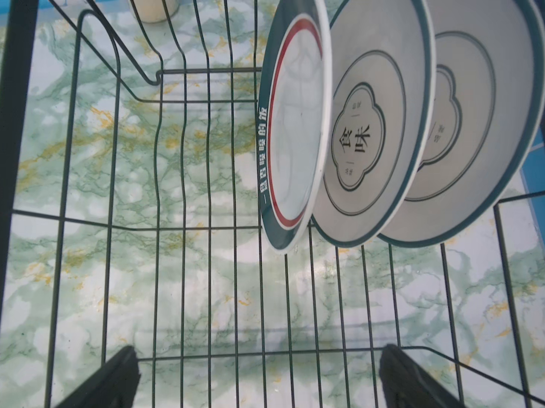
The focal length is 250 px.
- Am I to the right of the pale plate near (x=492, y=50), meaning I should slide left?
- no
- Where is the pale plate near (x=492, y=50) vertically relative to where my hand is pointing, in the wrist camera image? Round it. Answer in a sentence.
- In the tool frame, the pale plate near (x=492, y=50)'s up/down displacement from the approach line is 10cm up.
